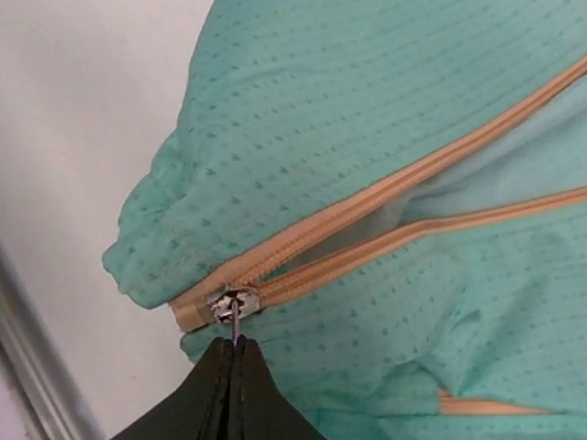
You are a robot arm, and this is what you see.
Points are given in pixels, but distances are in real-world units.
pixel column 445, row 211 to pixel column 530, row 82 dist: 0.066 meters
pixel column 169, row 126 to pixel column 522, row 3 dist: 0.185 meters
pixel column 545, row 235 to pixel column 463, row 257 dist: 0.045 meters
pixel column 522, row 3 camera range: 0.277 meters
pixel column 463, row 257 distance from lens: 0.275 meters
pixel column 530, row 82 depth from viewpoint: 0.272 meters
camera depth of pixel column 445, row 211: 0.289 meters
